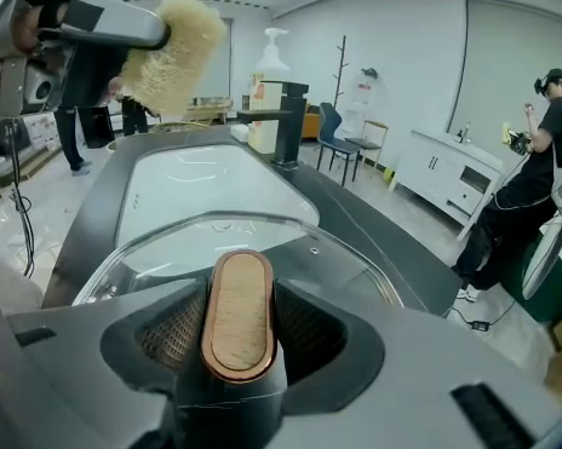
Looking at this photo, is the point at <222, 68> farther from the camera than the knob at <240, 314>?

Yes.

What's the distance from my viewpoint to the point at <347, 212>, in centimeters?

About 31.3 centimeters.

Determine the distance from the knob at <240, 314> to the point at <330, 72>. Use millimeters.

About 3709 millimeters.

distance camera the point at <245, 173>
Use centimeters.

About 39.2 centimeters.

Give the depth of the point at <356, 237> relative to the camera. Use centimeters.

About 26.7 centimeters.

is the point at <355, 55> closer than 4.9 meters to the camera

Yes.

